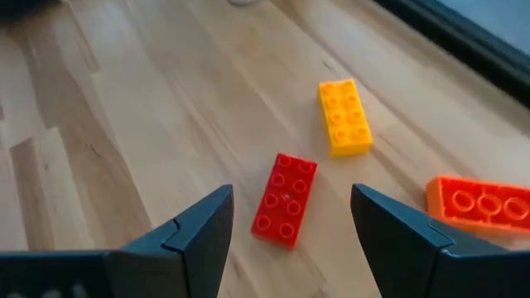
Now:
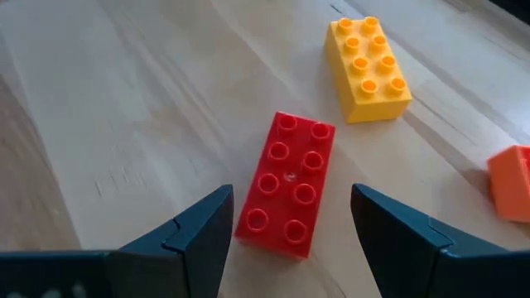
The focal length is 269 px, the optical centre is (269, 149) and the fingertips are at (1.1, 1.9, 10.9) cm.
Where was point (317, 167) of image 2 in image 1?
[303, 190]
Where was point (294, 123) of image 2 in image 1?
[288, 161]
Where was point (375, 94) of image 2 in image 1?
[345, 139]
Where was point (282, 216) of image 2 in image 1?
[279, 221]
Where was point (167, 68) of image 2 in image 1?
[205, 117]
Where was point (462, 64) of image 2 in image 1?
[420, 110]
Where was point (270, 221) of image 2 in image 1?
[271, 224]
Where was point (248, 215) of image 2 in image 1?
[258, 220]
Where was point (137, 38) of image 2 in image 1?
[184, 93]
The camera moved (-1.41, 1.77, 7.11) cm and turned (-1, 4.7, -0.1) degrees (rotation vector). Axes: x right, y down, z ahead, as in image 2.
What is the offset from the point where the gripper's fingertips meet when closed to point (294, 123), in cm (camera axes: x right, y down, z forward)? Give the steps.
In image 1: (288, 161)
Lens distortion: small
Corrected for the turn = (288, 161) rotated by (1, -4.7, 0.1) degrees = (266, 156)
Parallax in y = 156 - 123 = 33 px
Pixels from centre = 156 - 149 = 7 px
Depth = (focal length * move down - pixels from centre * move ahead) / parallax = (269 * 1.77 - 7 * 7.11) / 33 = (476.13 - 49.77) / 33 = 426.36 / 33 = 12.9 cm
Right of the camera = (x - centre x) * depth / focal length = (294 - 269) * 12.9 / 269 = 1.2 cm
Down from the camera = (y - centre y) * depth / focal length = (123 - 149) * 12.9 / 269 = -1.2 cm
Offset = (right, down, depth) - fingertips = (1.2, -1.2, 12.9) - (1.1, 1.9, 10.9) = (0.1, -3.1, 2.0) cm
If I closed now, would that point be between the fingertips? no
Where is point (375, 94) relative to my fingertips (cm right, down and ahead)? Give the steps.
In image 1: (345, 139)
Lens distortion: small
Corrected for the turn = (345, 139) rotated by (1, -4.7, 0.1) degrees = (322, 135)
Parallax in x = 322 - 375 = -53 px
Pixels from centre = 322 - 269 = 53 px
Depth = (focal length * move right - pixels from centre * move ahead) / parallax = (269 * (-1.41) - 53 * 7.11) / (-53) = (-379.29 - 376.83) / (-53) = -756.12 / (-53) = 14.3 cm
Right of the camera = (x - centre x) * depth / focal length = (375 - 269) * 14.3 / 269 = 5.6 cm
Down from the camera = (y - centre y) * depth / focal length = (94 - 149) * 14.3 / 269 = -2.9 cm
Offset = (right, down, depth) - fingertips = (5.6, -2.9, 14.3) - (1.1, 1.9, 10.9) = (4.5, -4.8, 3.4) cm
If I closed now, would that point be between the fingertips? no
